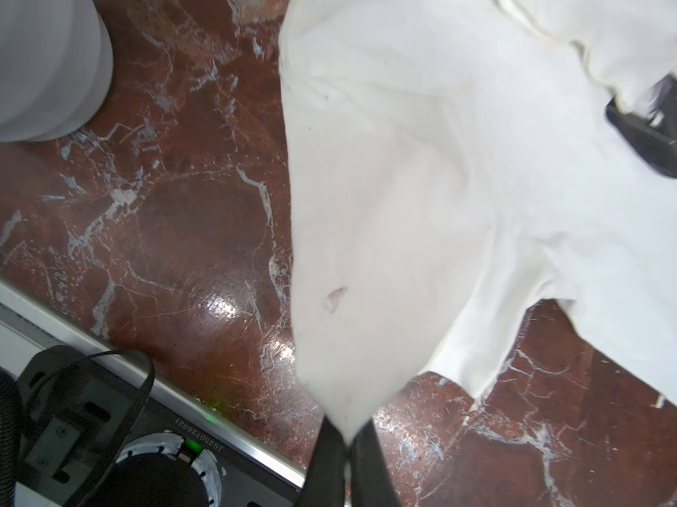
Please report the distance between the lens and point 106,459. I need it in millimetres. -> 154 millimetres.
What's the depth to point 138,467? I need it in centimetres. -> 14.6 centimetres.
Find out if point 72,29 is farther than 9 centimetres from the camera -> Yes.
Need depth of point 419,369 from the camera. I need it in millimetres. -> 184 millimetres.
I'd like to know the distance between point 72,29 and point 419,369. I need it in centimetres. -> 24.4 centimetres.
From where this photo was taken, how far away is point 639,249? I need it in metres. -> 0.188 metres.
